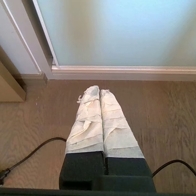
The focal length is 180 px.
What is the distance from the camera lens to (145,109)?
783mm

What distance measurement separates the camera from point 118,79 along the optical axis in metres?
0.84

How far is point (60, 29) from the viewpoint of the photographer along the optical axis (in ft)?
1.92

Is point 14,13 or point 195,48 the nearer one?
point 14,13

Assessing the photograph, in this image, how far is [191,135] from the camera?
0.74 m

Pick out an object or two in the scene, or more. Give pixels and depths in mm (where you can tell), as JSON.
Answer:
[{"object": "black cable", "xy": [34, 150]}, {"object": "brown wood-grain floor", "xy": [192, 123], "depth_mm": 762}]

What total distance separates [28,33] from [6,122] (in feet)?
1.31

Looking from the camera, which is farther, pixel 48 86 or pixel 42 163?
pixel 48 86

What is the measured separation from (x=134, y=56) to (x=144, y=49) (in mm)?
50

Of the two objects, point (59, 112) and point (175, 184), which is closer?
point (175, 184)

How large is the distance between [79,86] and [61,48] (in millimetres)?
213

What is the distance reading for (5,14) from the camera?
47.9 centimetres

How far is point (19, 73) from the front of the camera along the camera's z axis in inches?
29.72

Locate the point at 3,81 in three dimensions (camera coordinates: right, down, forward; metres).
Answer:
(-0.332, -0.057, 0.597)

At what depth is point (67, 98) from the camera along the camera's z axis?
79.7 cm

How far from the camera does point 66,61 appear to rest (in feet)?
2.47

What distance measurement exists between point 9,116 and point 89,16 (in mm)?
533

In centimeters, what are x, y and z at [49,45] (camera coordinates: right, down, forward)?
(-17.9, -19.4, 64.7)
